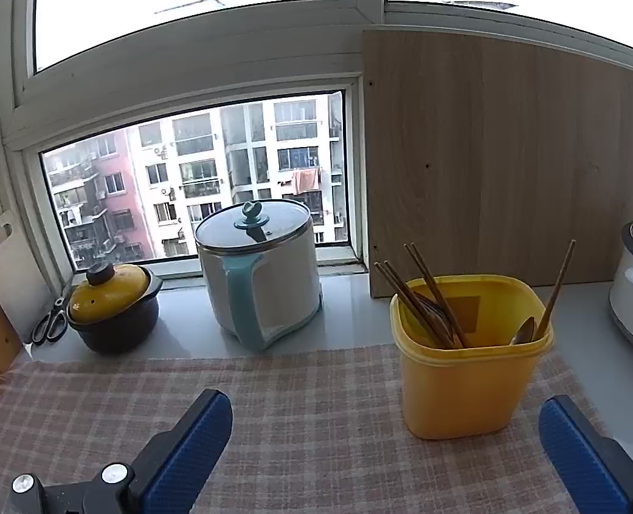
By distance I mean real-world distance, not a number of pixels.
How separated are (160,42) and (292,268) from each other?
0.415 m

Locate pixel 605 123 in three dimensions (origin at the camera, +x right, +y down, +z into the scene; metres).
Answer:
(0.461, -0.239, 0.456)

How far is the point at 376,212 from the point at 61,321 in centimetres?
62.5

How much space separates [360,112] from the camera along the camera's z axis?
0.525 meters

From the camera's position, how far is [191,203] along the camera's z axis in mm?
676

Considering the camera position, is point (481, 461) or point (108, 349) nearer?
point (481, 461)

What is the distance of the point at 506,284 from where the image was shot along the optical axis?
0.349 m

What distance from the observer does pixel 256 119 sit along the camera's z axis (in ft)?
1.977

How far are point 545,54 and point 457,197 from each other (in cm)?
27.7

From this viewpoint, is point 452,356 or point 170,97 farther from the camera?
point 170,97

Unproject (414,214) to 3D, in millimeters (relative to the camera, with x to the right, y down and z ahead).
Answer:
(142, -64, 537)

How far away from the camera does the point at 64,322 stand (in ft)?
1.985

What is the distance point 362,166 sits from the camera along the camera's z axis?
55.1 centimetres

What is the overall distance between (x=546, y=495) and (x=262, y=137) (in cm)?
64.4

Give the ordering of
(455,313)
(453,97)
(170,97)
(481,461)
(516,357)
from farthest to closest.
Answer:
(170,97) → (453,97) → (455,313) → (481,461) → (516,357)

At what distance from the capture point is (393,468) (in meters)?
0.320

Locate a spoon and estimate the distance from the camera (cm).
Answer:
[524, 330], 32.0 cm

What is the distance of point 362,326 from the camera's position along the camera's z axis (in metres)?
0.528
